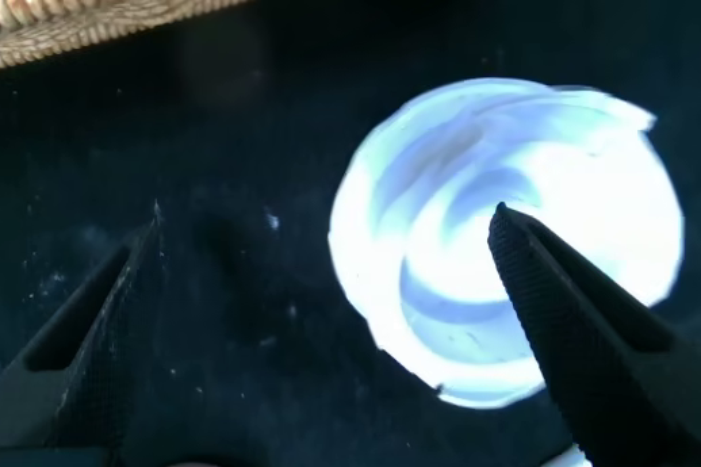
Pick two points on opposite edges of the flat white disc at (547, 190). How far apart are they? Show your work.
Actual size ≈ 12.5 cm
Edges: (369, 321), (651, 116)
Size in pixels = √((651 − 369)² + (321 − 116)²) = 349 px
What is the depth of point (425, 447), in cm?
20.3
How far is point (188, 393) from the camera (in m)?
0.18
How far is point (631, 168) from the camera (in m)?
0.12
